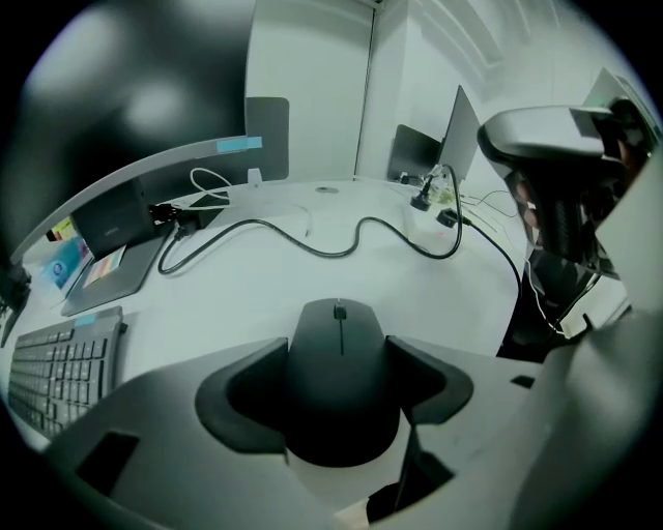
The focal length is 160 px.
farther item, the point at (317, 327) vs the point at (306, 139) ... the point at (306, 139)
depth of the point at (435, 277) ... 178mm
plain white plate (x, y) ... no plain white plate in view
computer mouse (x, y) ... (340, 328)
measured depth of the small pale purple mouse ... can't see any small pale purple mouse
